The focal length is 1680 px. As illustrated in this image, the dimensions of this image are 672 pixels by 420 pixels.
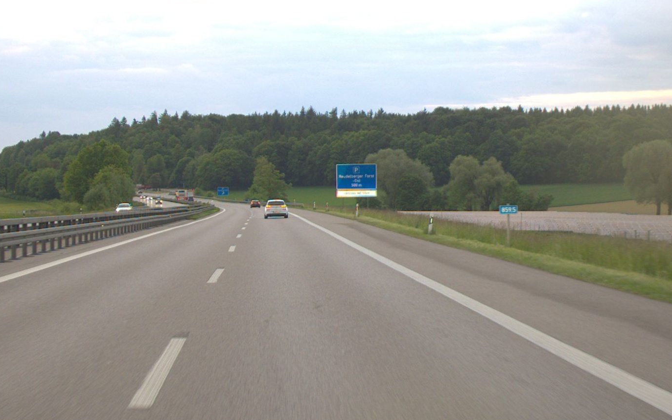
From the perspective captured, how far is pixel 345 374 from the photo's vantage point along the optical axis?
1503 centimetres

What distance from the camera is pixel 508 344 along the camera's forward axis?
18.2 m

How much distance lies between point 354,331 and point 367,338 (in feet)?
2.92

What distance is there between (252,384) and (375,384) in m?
1.05

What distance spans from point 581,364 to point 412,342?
2720 millimetres

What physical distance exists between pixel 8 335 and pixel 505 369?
20.5 ft

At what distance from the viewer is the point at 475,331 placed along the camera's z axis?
19849mm

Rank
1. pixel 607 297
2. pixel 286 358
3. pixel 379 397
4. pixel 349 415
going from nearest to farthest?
pixel 349 415
pixel 379 397
pixel 286 358
pixel 607 297

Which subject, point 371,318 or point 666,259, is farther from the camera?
point 666,259

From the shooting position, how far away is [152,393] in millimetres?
13420

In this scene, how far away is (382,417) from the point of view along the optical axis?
12.1 meters

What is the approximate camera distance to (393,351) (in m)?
17.2

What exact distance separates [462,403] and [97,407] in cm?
278

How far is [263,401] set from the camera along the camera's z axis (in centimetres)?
1309

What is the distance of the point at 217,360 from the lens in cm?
1618

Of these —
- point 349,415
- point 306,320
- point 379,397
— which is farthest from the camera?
point 306,320

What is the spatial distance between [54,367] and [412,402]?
13.2 feet

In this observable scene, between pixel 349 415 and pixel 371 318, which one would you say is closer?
pixel 349 415

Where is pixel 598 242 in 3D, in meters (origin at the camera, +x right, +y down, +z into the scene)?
(6.51, 0.80, 41.66)

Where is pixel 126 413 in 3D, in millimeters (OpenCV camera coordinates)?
(-1523, 1469, 12159)

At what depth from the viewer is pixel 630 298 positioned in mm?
26633

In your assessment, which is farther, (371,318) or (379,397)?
(371,318)

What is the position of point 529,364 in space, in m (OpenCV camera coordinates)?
(1.84, 1.46, 16.00)
